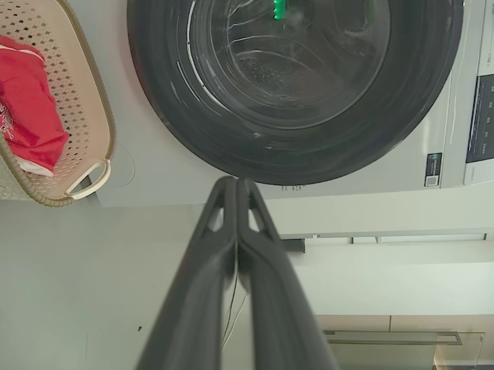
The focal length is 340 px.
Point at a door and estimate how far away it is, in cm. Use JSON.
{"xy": [296, 33], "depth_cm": 50.5}
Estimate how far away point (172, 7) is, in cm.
44.7
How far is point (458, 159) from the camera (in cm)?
55.9
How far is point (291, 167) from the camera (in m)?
0.548
